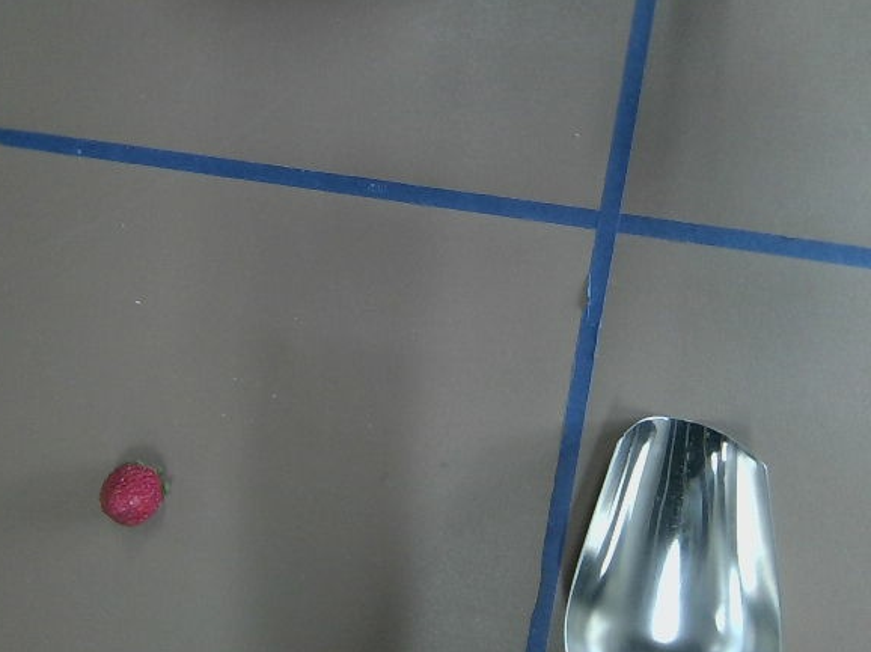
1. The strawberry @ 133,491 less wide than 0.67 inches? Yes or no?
No.
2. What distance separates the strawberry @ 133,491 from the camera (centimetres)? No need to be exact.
Roughly 36 centimetres.
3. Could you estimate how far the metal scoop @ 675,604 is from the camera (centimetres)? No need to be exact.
Roughly 34 centimetres.
